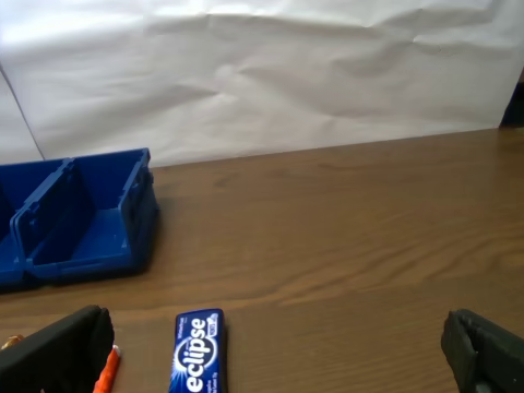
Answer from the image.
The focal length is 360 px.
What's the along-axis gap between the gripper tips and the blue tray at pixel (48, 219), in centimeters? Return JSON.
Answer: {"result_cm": 23.8}
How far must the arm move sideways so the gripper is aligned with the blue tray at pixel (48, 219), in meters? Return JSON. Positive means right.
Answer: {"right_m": -0.247}
